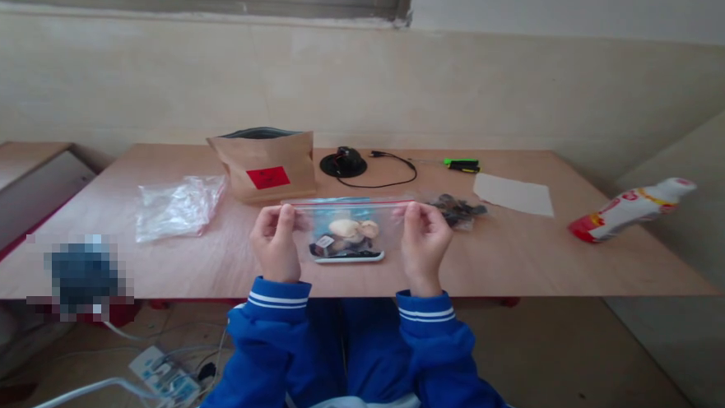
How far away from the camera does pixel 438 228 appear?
32.4 centimetres

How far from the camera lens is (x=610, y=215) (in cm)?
50.6

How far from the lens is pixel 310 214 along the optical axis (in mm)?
324

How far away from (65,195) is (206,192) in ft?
1.615

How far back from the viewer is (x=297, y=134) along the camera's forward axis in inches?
16.80

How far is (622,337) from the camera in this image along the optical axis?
0.985m

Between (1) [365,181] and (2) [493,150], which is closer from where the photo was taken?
(1) [365,181]

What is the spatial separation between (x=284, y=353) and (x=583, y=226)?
0.603 meters

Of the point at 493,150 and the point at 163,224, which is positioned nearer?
the point at 163,224

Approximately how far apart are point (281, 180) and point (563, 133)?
2.624 feet

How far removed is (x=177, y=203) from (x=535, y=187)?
0.830 meters

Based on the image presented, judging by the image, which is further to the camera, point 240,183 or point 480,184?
point 480,184

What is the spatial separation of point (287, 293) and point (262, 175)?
0.924 feet

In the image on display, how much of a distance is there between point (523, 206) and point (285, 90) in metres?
0.650

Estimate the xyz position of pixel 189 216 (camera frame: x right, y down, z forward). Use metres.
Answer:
(-0.345, 0.033, 0.506)

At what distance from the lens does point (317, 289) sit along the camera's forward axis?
1.483 ft

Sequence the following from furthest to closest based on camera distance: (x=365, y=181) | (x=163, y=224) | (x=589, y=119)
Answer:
(x=589, y=119) → (x=365, y=181) → (x=163, y=224)

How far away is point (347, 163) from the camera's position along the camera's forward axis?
2.187 ft

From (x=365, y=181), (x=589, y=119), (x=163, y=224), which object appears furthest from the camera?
(x=589, y=119)

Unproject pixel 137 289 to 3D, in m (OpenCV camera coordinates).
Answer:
(-0.358, 0.179, 0.413)

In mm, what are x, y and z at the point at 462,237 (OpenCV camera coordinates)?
(195, 85, 543)

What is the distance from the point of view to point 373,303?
0.450 metres

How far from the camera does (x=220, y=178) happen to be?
0.608 metres
